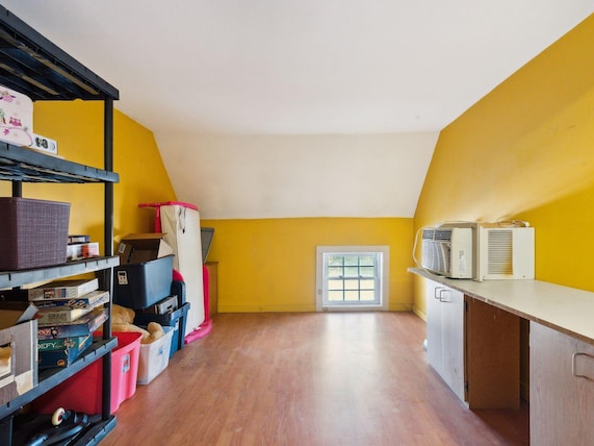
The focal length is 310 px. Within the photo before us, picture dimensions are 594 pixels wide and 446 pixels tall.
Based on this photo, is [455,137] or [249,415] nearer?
[249,415]

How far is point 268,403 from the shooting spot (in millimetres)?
2065

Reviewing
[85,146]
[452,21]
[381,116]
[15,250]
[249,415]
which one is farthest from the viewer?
[381,116]

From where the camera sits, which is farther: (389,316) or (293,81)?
(389,316)

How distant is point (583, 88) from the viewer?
1628mm

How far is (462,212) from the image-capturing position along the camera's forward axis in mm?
2879

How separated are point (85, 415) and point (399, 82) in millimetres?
2905

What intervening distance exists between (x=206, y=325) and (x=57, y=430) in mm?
2009

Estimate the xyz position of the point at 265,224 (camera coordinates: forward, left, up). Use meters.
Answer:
(4.31, 0.43, -0.02)

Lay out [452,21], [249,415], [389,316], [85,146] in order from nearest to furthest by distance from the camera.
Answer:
[452,21]
[249,415]
[85,146]
[389,316]

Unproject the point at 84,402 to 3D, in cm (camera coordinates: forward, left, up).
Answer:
(184, 126, -106)

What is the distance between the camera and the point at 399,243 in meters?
4.28

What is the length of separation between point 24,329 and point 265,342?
7.56 feet

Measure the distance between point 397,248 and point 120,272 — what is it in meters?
3.34

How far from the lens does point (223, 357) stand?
9.16ft

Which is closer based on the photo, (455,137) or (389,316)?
(455,137)

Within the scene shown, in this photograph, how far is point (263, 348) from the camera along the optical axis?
300 centimetres

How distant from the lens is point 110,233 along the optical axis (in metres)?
1.60

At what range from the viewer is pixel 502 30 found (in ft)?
5.29

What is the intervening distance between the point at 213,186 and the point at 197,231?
65 centimetres

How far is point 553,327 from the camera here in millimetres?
1125

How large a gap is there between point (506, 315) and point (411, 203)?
227cm

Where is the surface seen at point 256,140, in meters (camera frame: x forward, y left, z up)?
(3.48, 0.46, 0.93)
